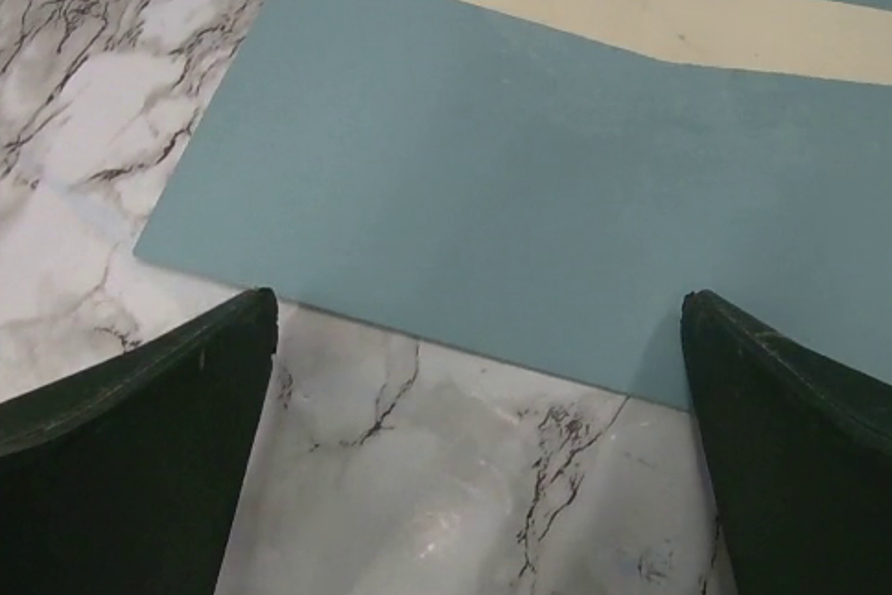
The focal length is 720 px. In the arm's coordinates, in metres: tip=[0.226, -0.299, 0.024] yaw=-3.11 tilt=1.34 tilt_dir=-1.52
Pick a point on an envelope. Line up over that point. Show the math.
Envelope: pixel (461, 148)
Where the gripper would land: (484, 321)
Gap right in the image ~ -0.006 m
Gap up in the image ~ 0.043 m
Image right, in the arm's axes = (cos(yaw), sin(yaw)) = (cos(-3.11), sin(-3.11)) = (-1.000, -0.032)
Image up, in the arm's axes = (-sin(yaw), cos(yaw)) = (0.032, -1.000)
Move = gap right * image right + gap up * image up = -0.006 * (-1.000, -0.032) + 0.043 * (0.032, -1.000) = (0.007, -0.043) m
Target = tip + move = (0.226, -0.299) + (0.007, -0.043) = (0.233, -0.342) m
Length of the move = sqrt(0.007**2 + (-0.043)**2) = 0.044 m
Already lined up (within 0.02 m)? 0.044 >= 0.02, so no
